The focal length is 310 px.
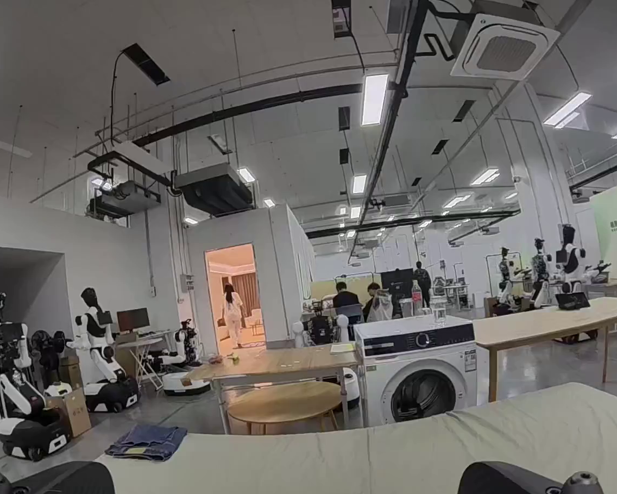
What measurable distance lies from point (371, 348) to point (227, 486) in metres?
0.929

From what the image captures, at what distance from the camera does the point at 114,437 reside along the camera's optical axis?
6.807 ft

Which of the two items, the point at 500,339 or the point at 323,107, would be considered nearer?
the point at 500,339

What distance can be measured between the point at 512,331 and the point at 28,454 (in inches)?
142.82

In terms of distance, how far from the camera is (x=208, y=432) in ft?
7.347

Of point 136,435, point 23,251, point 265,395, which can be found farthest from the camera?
point 23,251

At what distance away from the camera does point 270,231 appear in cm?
664.2

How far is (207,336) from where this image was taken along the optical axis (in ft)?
20.805

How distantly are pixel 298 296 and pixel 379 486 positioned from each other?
230.17 inches

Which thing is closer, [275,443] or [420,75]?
[275,443]

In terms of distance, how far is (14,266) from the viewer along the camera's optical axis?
11.673ft

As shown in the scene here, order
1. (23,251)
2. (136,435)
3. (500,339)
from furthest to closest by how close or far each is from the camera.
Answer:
(23,251)
(500,339)
(136,435)

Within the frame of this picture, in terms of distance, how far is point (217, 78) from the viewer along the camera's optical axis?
16.875 feet

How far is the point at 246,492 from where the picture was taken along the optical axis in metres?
0.614

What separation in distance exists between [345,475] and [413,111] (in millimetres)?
8117

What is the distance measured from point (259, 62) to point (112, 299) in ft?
16.284

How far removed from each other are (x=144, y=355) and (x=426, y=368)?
3.976m

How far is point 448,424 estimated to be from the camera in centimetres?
87.9

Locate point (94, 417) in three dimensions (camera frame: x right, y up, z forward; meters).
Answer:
(-2.451, -1.828, 2.560)

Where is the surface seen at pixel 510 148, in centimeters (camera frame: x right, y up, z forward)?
(455.2, 245.4, 599.9)

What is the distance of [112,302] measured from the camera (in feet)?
15.639

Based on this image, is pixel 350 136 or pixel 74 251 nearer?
pixel 74 251

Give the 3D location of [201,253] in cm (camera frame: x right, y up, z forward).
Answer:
(-235.8, -9.4, 662.9)
